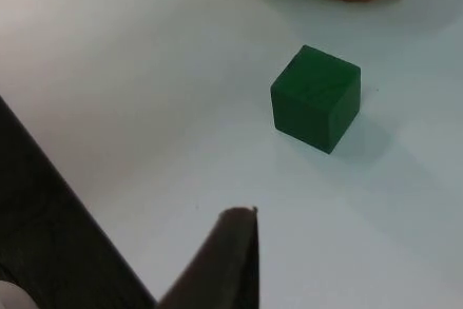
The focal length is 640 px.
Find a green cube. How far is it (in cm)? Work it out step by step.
Position in the image: (317, 89)
Opposite edges: (296, 137), (334, 57)
Size in pixels = sqrt((334 - 296)^2 + (137 - 57)^2) = 89 px
True size ≈ 6.6 cm
Depth = focal length * true size / size in pixels = 640 * 6.6 / 89 = 47.5 cm
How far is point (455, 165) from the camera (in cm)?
46.2
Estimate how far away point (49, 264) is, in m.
1.282
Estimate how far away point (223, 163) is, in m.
0.476
